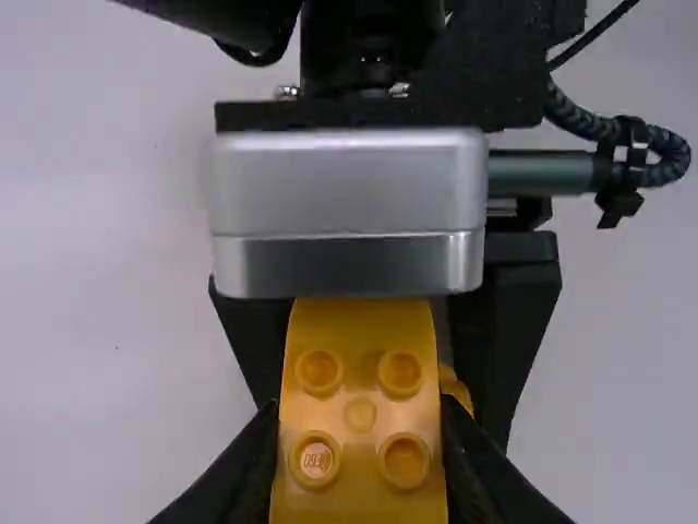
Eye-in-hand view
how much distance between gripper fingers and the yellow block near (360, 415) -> 1.0 cm
